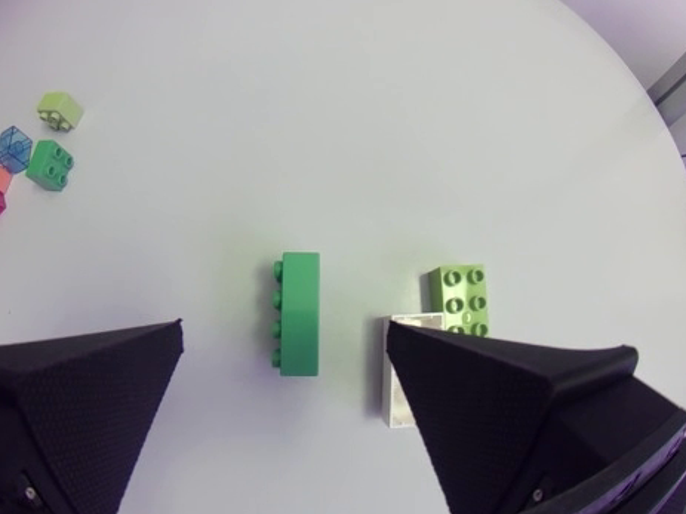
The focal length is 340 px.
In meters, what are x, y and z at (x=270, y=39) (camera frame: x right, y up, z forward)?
(-0.056, 0.186, 0.240)

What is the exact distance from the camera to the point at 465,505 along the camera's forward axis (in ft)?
0.218

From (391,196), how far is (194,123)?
150 mm

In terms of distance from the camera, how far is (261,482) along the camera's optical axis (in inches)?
6.65

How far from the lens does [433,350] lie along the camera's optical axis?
9.0 cm

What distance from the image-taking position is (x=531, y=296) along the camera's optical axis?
0.215 metres

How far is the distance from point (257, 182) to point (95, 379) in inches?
6.74

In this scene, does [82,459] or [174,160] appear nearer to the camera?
[82,459]

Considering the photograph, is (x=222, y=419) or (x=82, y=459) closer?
(x=82, y=459)

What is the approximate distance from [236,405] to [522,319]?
0.640ft

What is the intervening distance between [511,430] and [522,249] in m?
0.195

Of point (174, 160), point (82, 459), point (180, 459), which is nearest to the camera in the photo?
point (82, 459)

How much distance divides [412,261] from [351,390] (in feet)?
0.284

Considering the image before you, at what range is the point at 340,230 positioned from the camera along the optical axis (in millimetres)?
209

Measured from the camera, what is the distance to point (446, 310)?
0.188m

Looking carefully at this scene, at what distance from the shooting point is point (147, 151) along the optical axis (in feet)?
0.674

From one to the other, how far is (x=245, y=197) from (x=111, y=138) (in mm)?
127

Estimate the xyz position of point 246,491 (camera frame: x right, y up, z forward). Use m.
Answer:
(-0.053, -0.146, 0.166)

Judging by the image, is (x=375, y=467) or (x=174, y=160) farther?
(x=174, y=160)

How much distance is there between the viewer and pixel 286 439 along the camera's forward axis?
17.7 cm

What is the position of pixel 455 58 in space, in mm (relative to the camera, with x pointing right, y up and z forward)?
(110, 177, 259)

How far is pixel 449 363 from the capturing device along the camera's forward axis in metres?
0.083

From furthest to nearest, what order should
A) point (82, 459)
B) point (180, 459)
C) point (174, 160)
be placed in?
point (174, 160), point (180, 459), point (82, 459)
